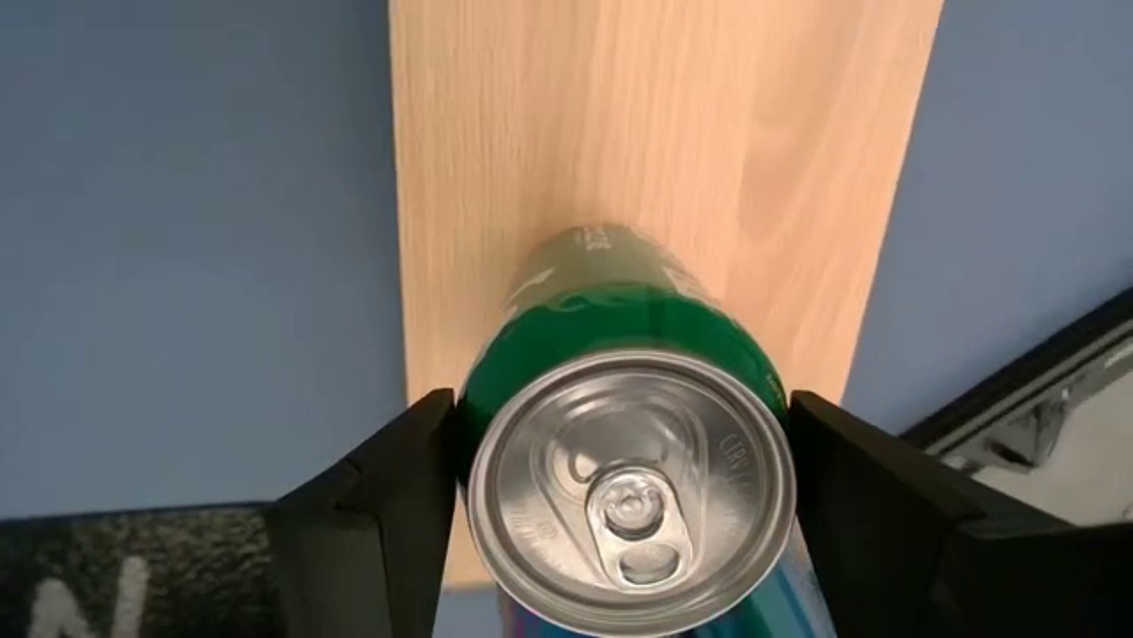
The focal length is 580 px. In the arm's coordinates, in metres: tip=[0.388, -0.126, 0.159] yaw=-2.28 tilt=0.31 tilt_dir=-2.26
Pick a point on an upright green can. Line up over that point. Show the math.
Upright green can: at (624, 442)
Going straight down, the gripper lands at: (627, 419)
Gap right in the image ≈ -0.009 m
Gap up in the image ≈ 0.007 m (as if seen from straight overhead; perspective puts the point's pixel below the landing spot)
Image right, in the arm's axes = (cos(yaw), sin(yaw)) = (cos(-2.28), sin(-2.28)) = (-0.651, -0.759)
Image up, in the arm's axes = (-sin(yaw), cos(yaw)) = (0.759, -0.651)
Move = gap right · image right + gap up · image up = -0.009 · (-0.651, -0.759) + 0.007 · (0.759, -0.651) = (0.011, 0.002) m
New position = tip + move = (0.388, -0.126) + (0.011, 0.002) = (0.399, -0.124) m
Distance to move = √(0.011² + 0.002²) = 0.011 m
Lined up to begin with (within 0.02 m)? 0.011 < 0.02, so yes
